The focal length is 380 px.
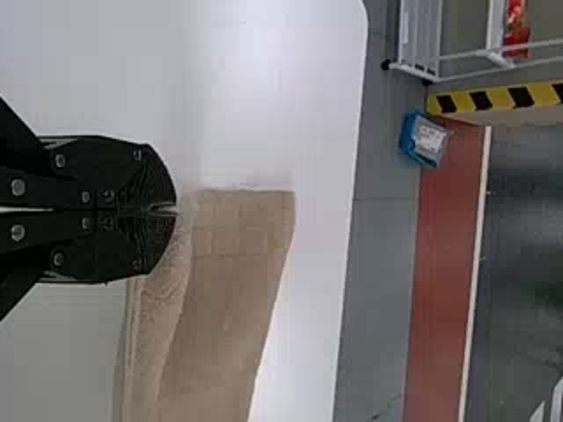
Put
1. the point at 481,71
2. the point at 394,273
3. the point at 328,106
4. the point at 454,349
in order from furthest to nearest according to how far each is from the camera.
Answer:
the point at 454,349, the point at 394,273, the point at 481,71, the point at 328,106

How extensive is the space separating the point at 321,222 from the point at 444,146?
5.690ft

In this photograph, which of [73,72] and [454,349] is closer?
[73,72]

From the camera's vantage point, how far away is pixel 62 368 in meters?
0.34

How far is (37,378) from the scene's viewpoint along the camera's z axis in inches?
12.73

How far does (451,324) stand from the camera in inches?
103.06

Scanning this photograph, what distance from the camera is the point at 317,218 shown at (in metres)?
0.52

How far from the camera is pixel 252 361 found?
435 mm

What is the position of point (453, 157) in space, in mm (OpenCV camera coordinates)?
(1103, -344, 2379)

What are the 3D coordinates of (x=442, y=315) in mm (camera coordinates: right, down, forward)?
(1089, 708, 2508)

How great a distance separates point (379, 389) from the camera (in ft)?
6.89

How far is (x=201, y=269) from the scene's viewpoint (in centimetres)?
39.1

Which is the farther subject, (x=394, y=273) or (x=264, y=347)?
(x=394, y=273)

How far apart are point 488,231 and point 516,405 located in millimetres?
2264

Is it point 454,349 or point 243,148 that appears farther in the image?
point 454,349

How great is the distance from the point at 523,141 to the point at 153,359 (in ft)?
11.98

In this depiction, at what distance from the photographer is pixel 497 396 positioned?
3.42m

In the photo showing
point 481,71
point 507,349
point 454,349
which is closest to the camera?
point 481,71

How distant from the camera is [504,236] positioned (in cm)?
309.2

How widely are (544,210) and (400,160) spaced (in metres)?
2.74

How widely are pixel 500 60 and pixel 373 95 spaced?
22.07 inches

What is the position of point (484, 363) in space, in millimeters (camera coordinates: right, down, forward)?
(1720, 1289, 3111)

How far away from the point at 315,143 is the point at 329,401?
38.9 cm
